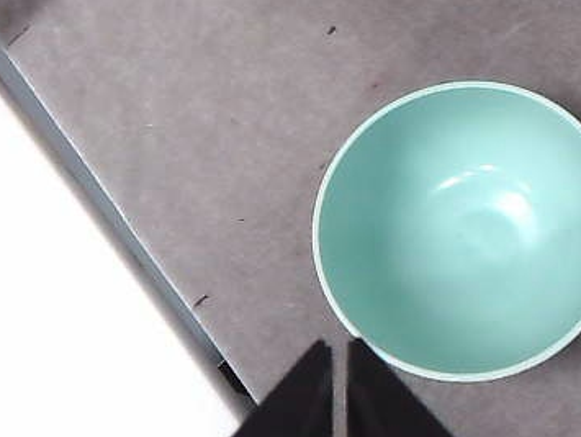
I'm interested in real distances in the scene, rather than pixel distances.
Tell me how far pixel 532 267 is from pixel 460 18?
134mm

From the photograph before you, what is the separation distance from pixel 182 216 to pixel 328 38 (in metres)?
0.122

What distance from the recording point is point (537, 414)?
0.307 m

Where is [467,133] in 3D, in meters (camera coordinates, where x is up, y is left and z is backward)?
(0.037, -0.076, -0.311)

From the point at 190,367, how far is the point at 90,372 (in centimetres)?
5.6

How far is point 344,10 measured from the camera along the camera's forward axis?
389 millimetres

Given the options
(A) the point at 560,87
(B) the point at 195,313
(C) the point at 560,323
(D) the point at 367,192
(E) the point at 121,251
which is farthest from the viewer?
(E) the point at 121,251

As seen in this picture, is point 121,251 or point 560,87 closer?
point 560,87

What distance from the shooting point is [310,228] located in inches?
14.40

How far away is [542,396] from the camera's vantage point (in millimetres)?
308

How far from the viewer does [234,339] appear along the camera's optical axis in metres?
0.365

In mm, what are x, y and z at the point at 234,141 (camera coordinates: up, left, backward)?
(41, 30, -393)

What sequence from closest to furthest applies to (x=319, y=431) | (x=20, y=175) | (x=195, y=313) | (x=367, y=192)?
(x=319, y=431) < (x=367, y=192) < (x=195, y=313) < (x=20, y=175)

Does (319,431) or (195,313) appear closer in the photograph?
(319,431)

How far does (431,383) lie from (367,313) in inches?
2.40

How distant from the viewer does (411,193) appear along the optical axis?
328 mm

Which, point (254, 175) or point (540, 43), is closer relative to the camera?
point (540, 43)

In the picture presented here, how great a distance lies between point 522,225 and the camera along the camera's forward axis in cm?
31.7

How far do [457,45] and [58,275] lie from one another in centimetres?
24.4

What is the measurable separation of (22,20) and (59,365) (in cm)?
22.2

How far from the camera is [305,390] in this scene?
102mm

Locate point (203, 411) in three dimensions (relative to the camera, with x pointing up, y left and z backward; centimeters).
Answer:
(-9.2, 4.1, -35.9)

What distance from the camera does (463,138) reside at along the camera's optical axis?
0.314 m
